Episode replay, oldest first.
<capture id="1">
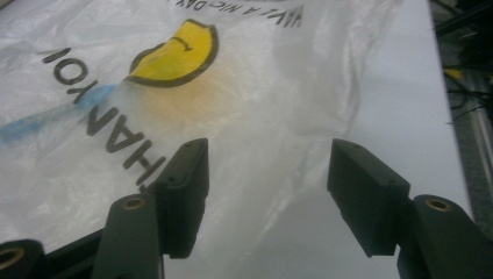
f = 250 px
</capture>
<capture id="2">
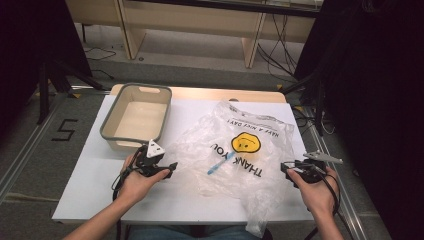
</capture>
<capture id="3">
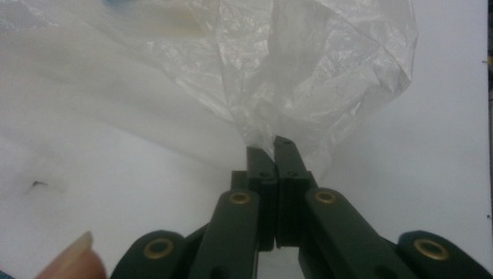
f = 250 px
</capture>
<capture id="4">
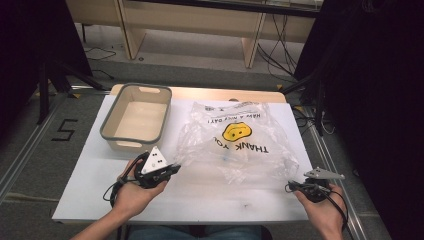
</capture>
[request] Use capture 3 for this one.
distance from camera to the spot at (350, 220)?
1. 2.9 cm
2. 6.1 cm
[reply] 2
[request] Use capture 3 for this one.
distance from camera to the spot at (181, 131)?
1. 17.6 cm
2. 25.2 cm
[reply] 1
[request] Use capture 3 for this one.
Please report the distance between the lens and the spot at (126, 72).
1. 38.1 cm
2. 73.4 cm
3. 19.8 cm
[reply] 3
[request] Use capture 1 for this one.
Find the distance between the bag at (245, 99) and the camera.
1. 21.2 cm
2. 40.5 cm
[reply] 1
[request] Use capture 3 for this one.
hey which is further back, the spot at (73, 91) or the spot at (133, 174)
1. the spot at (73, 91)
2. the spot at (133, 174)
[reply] 1
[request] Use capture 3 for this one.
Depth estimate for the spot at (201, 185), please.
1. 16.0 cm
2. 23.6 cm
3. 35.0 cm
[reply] 1
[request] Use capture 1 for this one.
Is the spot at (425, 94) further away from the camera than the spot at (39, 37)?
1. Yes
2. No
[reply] 2
